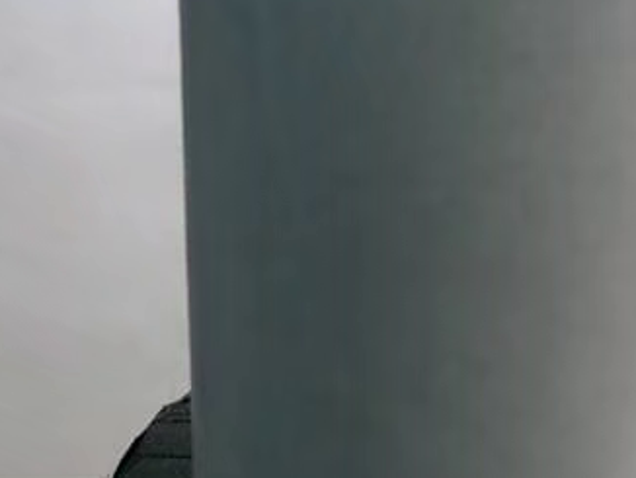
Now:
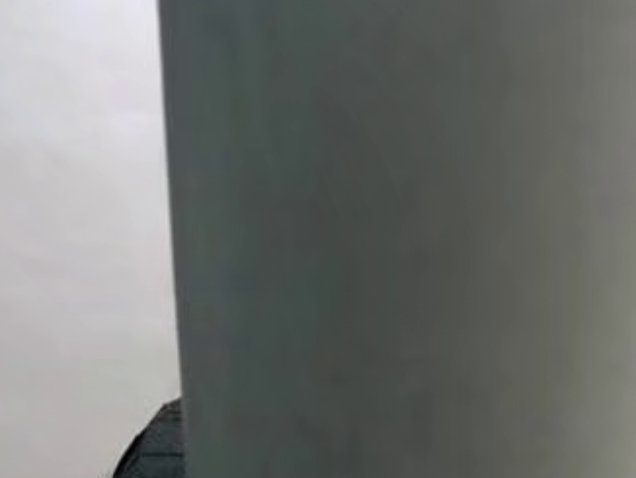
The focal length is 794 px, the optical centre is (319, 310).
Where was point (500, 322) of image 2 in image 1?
out of view
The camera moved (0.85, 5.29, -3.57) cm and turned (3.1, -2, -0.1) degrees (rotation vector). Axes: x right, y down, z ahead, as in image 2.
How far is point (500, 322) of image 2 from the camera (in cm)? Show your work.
Same point in image 1: out of view, so can't triangulate
Depth ~ 5.3 cm
